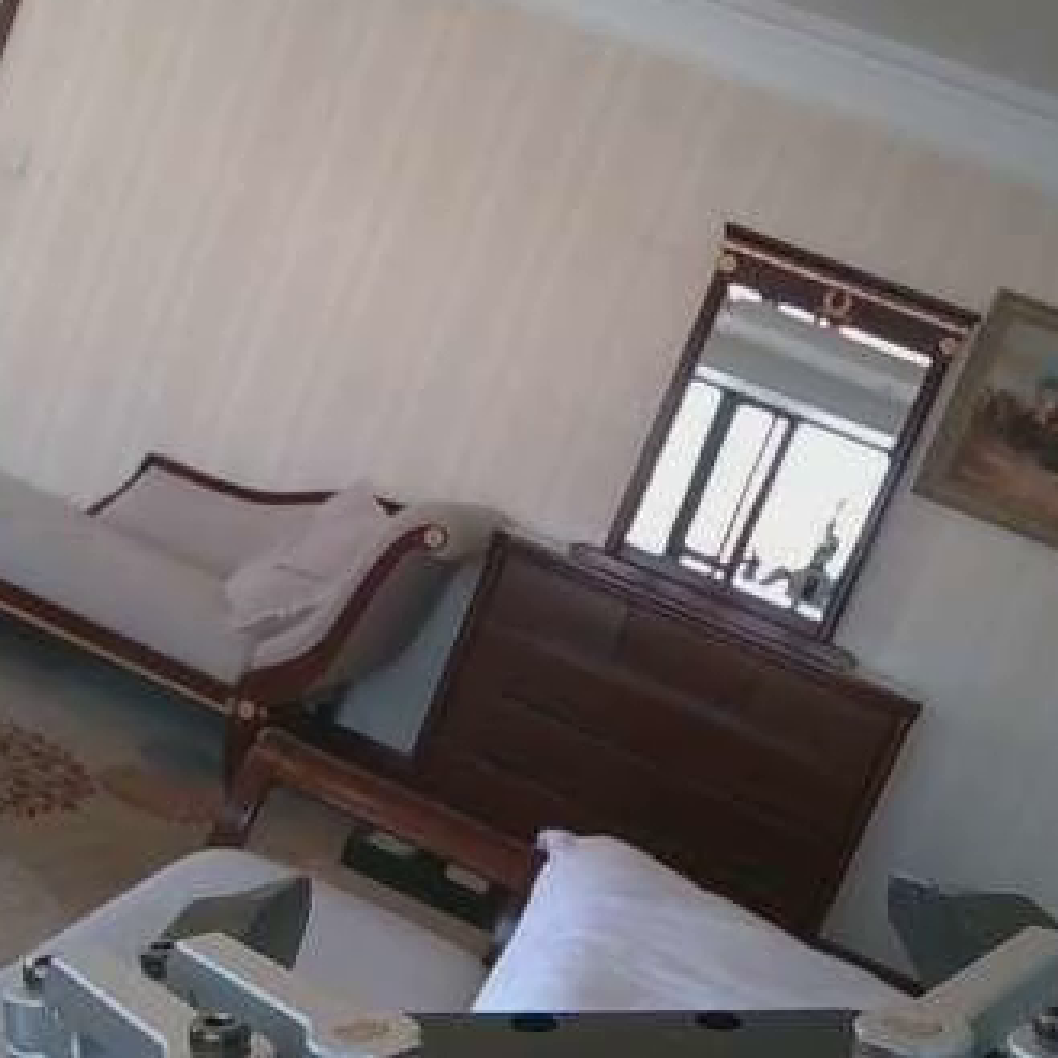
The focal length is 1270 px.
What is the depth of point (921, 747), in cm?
362.4
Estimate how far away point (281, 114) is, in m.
3.804
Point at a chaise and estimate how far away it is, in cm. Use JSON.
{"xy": [252, 602], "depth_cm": 337.8}
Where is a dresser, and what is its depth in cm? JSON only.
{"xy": [602, 705], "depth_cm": 328.5}
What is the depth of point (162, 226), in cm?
388.8
